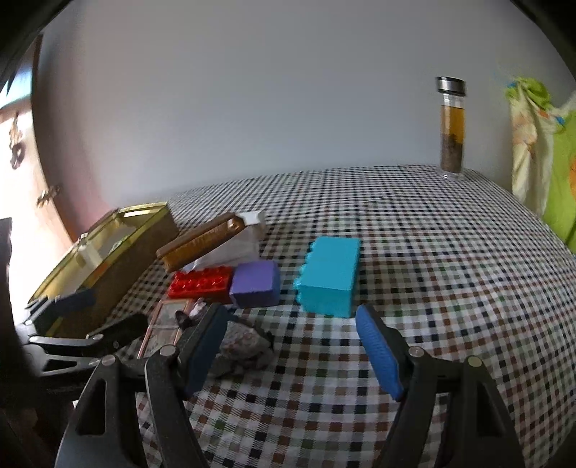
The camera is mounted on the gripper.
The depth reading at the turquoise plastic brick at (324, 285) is 0.15 m.
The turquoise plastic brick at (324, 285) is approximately 0.04 m in width.
